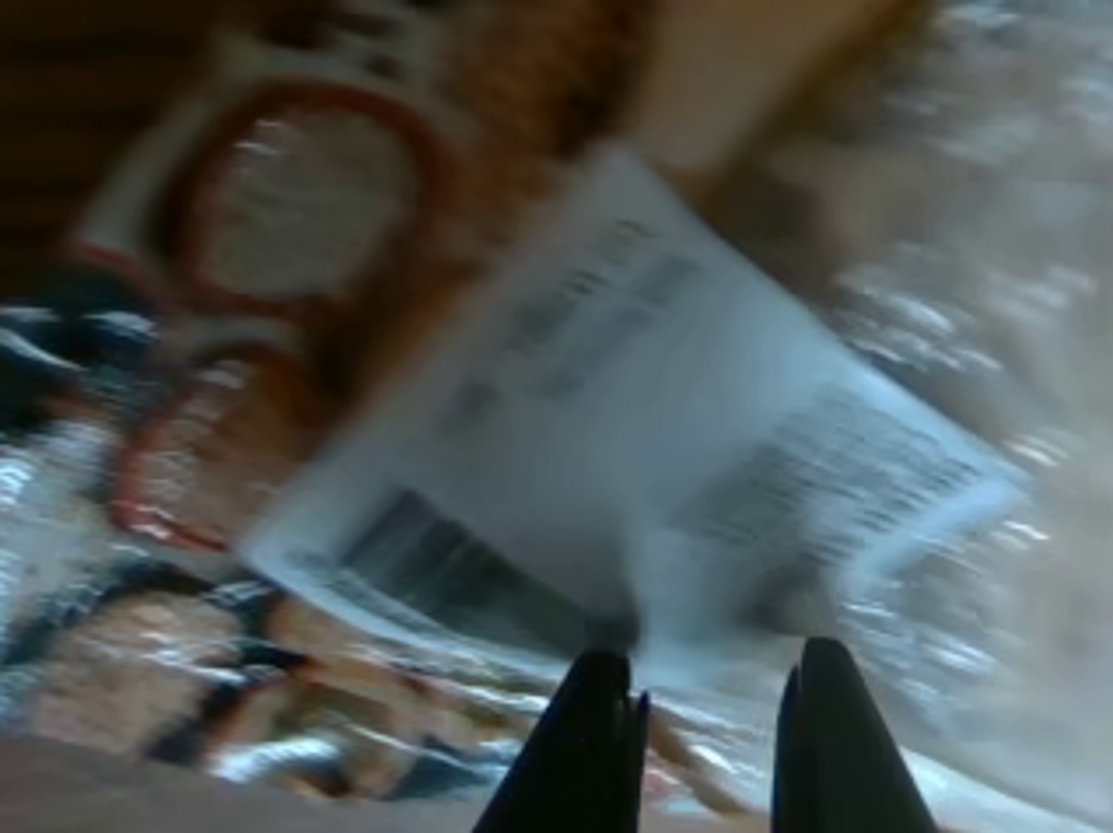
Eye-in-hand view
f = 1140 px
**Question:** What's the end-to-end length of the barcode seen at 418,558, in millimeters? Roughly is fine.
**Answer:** 20

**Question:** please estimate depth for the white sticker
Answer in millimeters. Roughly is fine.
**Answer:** 96

